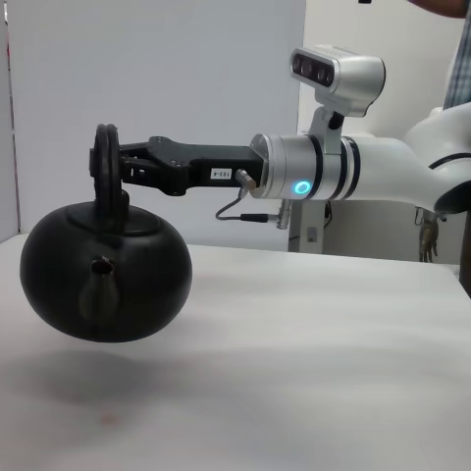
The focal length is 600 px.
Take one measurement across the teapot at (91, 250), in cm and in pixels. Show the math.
Actual size: about 10.6 cm
Endpoints: (24, 291), (152, 214)
Size in the image = sqrt((152 - 24)^2 + (291 - 214)^2) = 149 px
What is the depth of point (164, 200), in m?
0.84
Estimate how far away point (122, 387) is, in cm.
46.8
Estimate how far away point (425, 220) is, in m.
2.36
